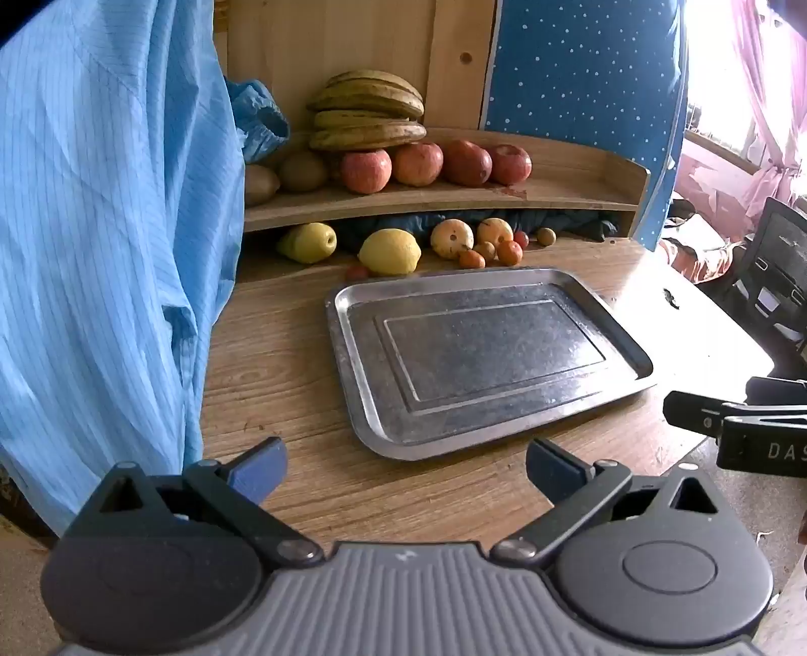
Query: Calculate the distance from the blue dotted panel at (579, 66) to the blue striped garment at (101, 252). Answer in cm. Round it. Tell me briefly.
Result: I get 67 cm.
Query: How wide does the hand have to open to take the lemon at (389, 251)? Answer in cm. Round it. Tell me briefly.
Result: About 7 cm, judging by the image.
Query: Find the depth of the bare metal tray at (353, 363). Answer in cm. Round it. Tell me briefly.
Result: Close to 30 cm.
Query: Identify whichever of the blue dotted panel at (579, 66) and the blue striped garment at (101, 252) lies farther from the camera. Tell me briefly.
Result: I'd go with the blue dotted panel.
Query: How far off is the shelf at (579, 196) from whoever took this picture? Answer in cm. Round it. Tell me briefly.
Result: The shelf at (579, 196) sits about 51 cm away.
Query: Estimate the true distance between the bare metal tray at (353, 363) and the pale pear-like fruit at (308, 242). Answer in cm. Round it. Tell me briefly.
Result: They're about 17 cm apart.
